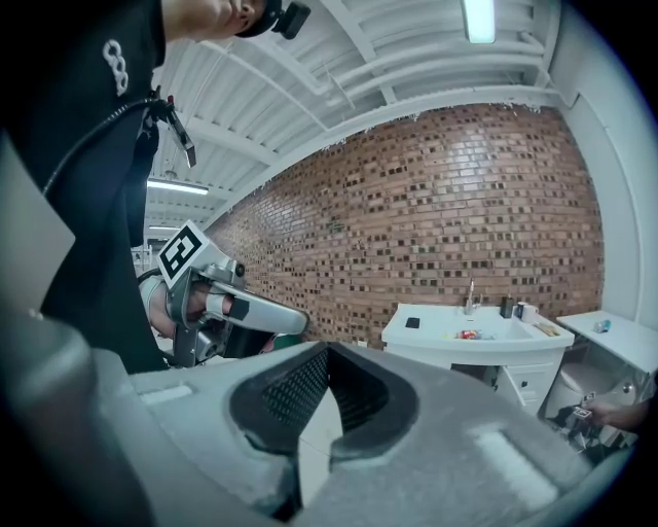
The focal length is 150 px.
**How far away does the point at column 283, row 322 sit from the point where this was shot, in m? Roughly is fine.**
Approximately 0.15 m.

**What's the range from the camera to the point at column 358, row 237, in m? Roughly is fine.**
That's 1.33 m.

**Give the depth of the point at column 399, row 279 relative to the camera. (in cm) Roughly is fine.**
The camera is 115 cm from the point at column 399, row 279.

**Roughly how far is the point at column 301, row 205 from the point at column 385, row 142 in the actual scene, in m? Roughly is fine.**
About 1.07 m, straight-line.

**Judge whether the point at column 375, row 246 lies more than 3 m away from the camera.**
No

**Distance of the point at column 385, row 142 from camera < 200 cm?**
Yes

